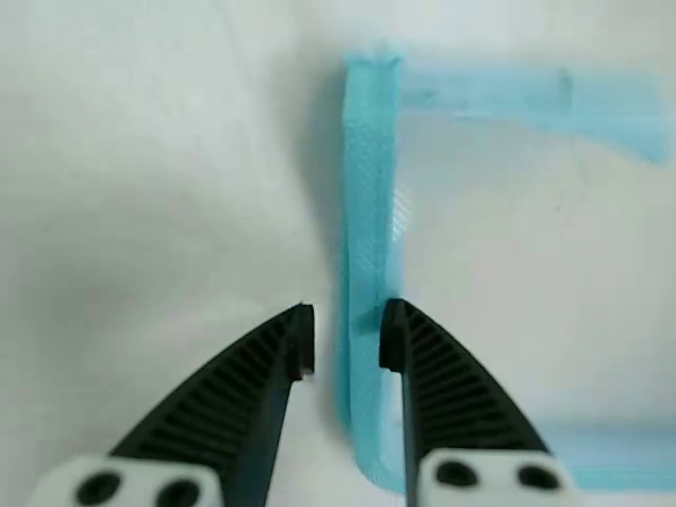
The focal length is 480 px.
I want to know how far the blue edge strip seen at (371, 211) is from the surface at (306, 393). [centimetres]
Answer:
8.1
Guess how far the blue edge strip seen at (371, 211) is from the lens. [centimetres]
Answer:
14.4
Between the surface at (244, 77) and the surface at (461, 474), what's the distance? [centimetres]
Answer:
11.4
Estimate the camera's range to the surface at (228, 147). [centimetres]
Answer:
14.6
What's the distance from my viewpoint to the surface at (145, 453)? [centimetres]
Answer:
8.1
